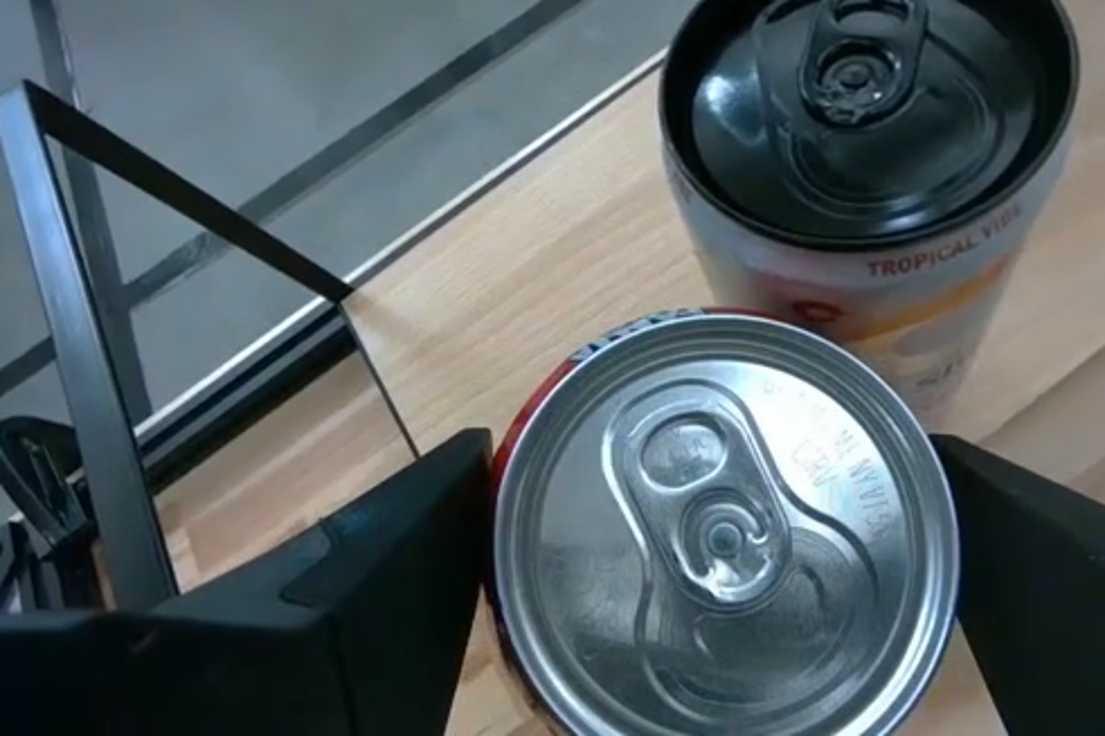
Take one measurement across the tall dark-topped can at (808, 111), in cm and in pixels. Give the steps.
Real size ~ 5.5 cm
Edge pixels: (671, 47), (1033, 218)
Size in the image = sqrt((1033 - 671)**2 + (218 - 47)**2) = 400 px
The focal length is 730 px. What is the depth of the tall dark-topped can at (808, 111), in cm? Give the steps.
Distance = focal length * real size / size in the image = 730 * 5.5 / 400 = 10.0 cm
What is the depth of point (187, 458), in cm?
33.9
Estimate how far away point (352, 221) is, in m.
1.490
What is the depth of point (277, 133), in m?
1.647
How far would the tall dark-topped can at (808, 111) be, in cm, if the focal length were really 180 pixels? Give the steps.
Distance = focal length * real size / size in the image = 180 * 5.5 / 400 = 2.5 cm
